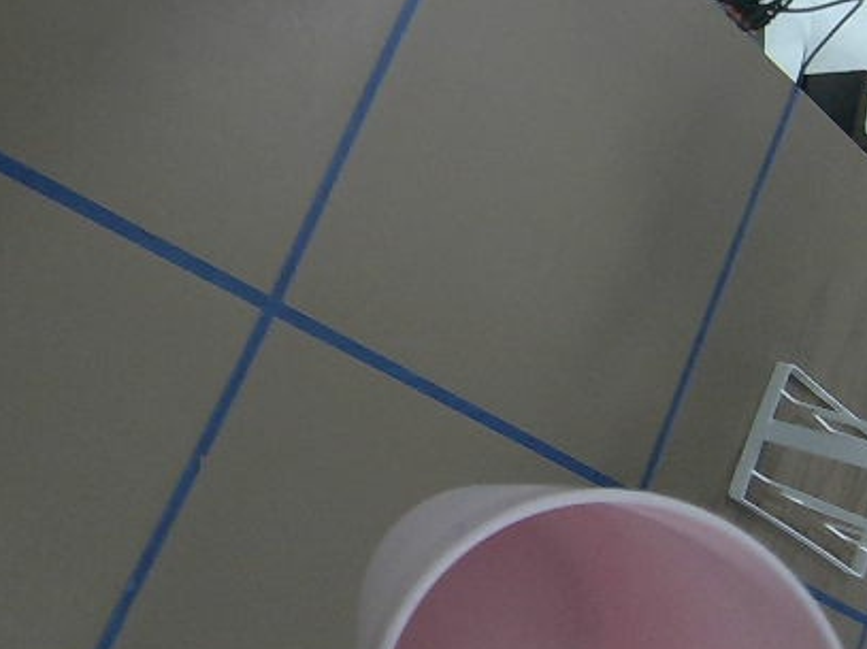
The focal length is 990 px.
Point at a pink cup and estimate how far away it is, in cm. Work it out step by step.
Location: (646, 618)
Opposite edges: (361, 596), (808, 596)
Apparent span = 808 - 361 = 447 px
True span ≈ 10.3 cm
Depth = focal length * true span / apparent span = 990 * 10.3 / 447 = 22.8 cm
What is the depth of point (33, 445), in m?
0.545
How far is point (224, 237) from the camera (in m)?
0.602
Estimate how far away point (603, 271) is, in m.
0.774
